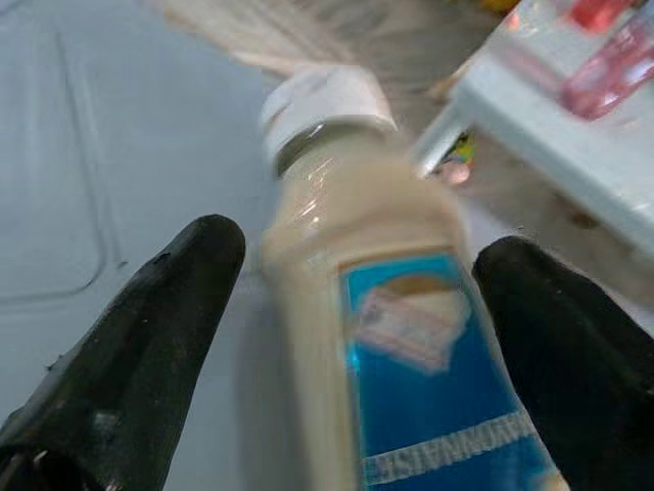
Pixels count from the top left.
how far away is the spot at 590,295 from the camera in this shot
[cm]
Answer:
Around 7.4 centimeters.
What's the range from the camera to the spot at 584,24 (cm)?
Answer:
Around 75.3 centimeters.
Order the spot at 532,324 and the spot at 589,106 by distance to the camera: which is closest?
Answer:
The spot at 532,324 is the nearer one.
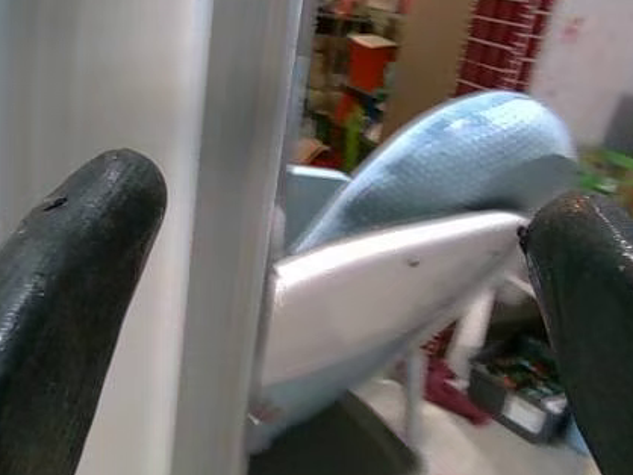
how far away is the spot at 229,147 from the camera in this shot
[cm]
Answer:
Around 22.3 centimeters.
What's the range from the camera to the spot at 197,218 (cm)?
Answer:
Around 23.2 centimeters.
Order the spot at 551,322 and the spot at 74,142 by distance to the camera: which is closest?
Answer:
The spot at 551,322 is the nearer one.
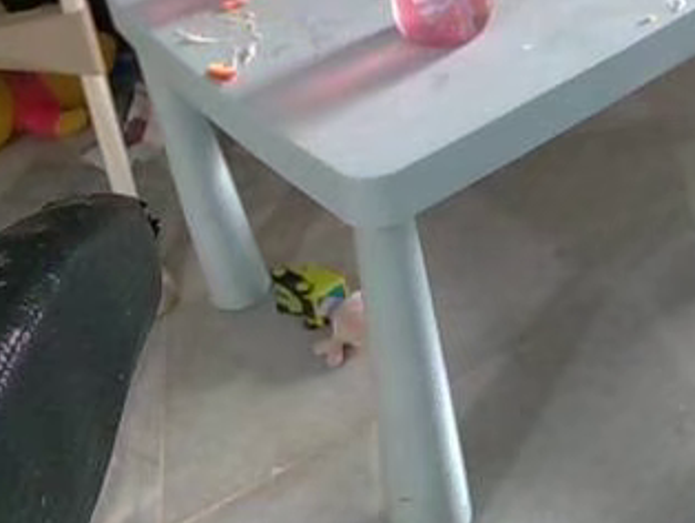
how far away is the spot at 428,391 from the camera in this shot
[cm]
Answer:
Around 76.8 centimeters.
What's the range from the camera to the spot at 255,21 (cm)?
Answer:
Around 80.5 centimeters.
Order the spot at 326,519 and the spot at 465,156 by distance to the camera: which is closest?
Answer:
The spot at 465,156 is the nearer one.
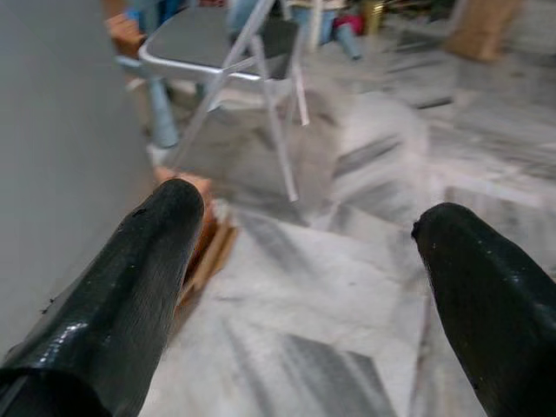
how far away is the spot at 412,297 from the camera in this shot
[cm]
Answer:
Around 90.4 centimeters.
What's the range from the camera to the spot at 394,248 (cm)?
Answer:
Around 100.3 centimeters.
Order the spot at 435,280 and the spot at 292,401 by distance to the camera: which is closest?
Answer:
The spot at 435,280 is the nearer one.
